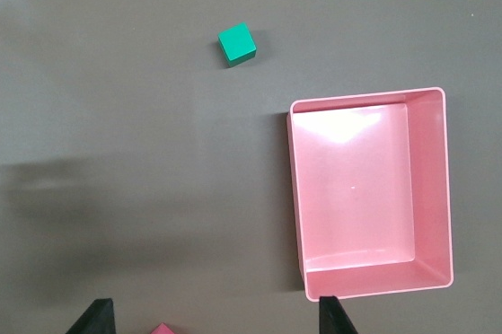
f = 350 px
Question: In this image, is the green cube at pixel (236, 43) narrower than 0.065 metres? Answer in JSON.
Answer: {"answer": true}

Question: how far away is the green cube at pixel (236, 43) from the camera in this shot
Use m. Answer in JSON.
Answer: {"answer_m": 0.562}

